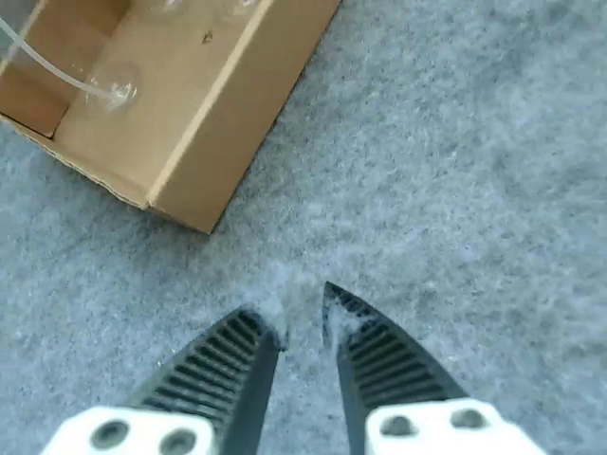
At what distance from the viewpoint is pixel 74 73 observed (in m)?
0.252

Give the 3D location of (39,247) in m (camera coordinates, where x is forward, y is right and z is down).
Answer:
(0.240, -0.147, 0.012)

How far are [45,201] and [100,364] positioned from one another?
4.24 inches

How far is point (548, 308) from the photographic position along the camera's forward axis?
13.6cm

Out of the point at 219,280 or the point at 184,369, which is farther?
the point at 219,280

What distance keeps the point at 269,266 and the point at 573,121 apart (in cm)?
12.4

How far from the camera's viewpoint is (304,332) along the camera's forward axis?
0.544 ft

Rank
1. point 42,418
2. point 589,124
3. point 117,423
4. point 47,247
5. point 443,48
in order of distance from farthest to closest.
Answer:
point 47,247 > point 42,418 > point 443,48 > point 589,124 > point 117,423

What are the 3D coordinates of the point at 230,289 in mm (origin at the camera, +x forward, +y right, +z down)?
(185, -31, 27)

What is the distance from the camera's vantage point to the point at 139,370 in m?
0.191

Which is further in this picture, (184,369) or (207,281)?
(207,281)

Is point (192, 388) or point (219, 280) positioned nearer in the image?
point (192, 388)

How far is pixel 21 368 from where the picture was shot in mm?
219

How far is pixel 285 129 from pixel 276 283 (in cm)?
7.1

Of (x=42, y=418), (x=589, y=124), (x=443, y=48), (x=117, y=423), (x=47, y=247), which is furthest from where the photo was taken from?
(x=47, y=247)

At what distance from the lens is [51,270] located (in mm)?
231

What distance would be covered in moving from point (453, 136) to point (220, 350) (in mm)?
118

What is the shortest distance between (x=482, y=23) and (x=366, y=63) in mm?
48

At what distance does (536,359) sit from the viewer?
0.134 meters

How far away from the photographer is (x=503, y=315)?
0.463ft

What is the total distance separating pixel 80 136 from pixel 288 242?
0.154m

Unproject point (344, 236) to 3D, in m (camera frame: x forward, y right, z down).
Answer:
(0.171, 0.017, 0.004)

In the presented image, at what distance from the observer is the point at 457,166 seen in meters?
0.161
